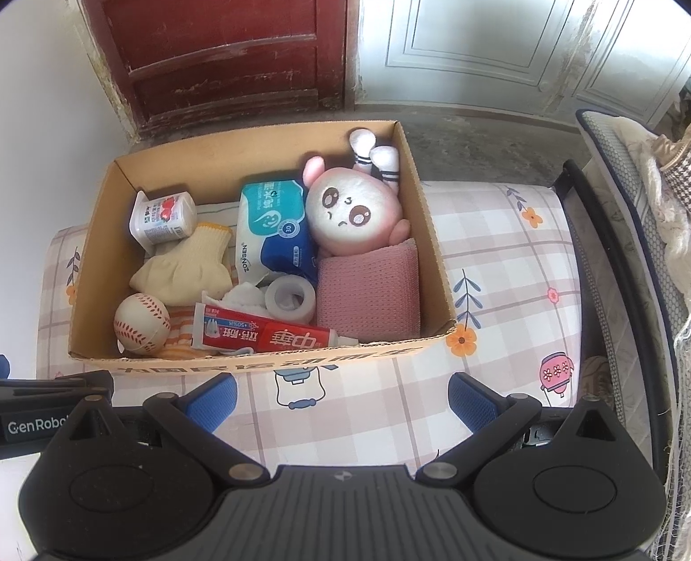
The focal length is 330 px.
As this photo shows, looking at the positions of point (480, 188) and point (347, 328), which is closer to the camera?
point (347, 328)

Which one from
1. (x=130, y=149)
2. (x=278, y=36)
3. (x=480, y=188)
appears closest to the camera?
(x=480, y=188)

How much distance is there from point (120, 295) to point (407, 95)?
1.169m

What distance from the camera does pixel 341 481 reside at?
5.3cm

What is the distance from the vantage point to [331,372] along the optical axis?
1.048 feet

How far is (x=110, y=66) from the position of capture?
2.353 ft

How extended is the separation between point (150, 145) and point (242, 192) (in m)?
1.040

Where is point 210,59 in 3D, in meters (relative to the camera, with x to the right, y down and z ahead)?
(-0.435, -0.727, 0.839)

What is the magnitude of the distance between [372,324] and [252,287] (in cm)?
11.6

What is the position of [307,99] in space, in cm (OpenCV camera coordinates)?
(-13.1, -64.5, 105.0)

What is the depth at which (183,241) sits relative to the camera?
1.090 ft

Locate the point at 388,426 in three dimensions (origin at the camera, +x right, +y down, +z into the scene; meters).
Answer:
(0.042, 0.141, 0.300)

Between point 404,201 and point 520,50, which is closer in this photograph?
point 404,201

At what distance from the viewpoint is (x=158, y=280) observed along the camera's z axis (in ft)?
0.994

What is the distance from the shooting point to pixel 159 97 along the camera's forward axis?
918 millimetres

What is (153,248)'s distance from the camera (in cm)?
33.7

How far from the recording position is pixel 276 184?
33.3cm

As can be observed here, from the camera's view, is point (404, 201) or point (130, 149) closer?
point (404, 201)

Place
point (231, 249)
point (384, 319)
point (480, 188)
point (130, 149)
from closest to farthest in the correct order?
1. point (384, 319)
2. point (231, 249)
3. point (480, 188)
4. point (130, 149)

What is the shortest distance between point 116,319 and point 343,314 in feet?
0.719

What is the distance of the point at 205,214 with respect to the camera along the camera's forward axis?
1.209ft

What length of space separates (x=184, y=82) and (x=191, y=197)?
34.22 inches

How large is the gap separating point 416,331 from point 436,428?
109 mm
